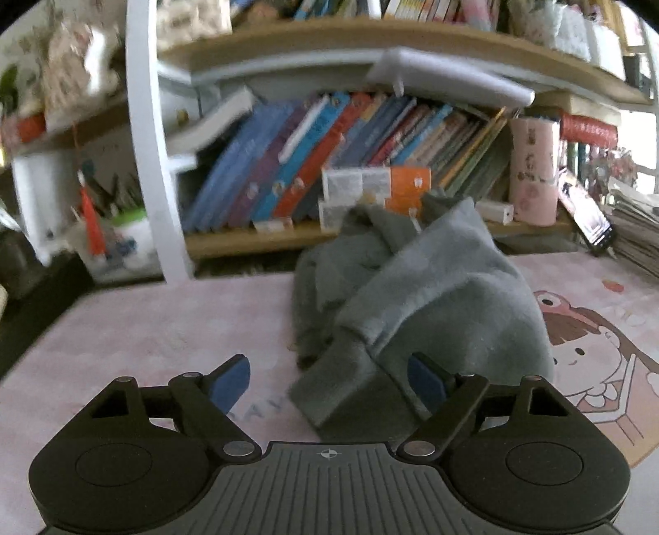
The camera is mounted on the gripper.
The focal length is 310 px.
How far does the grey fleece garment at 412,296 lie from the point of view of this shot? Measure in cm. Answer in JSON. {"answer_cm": 18.1}
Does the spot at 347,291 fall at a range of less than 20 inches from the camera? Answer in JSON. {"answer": true}
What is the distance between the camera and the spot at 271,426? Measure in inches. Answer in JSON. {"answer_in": 7.1}
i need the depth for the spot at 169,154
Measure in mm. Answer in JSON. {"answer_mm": 349}
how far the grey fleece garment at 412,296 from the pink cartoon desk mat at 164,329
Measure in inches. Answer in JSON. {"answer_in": 9.9}
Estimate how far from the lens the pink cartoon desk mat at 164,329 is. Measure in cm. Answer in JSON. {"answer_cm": 28.7}
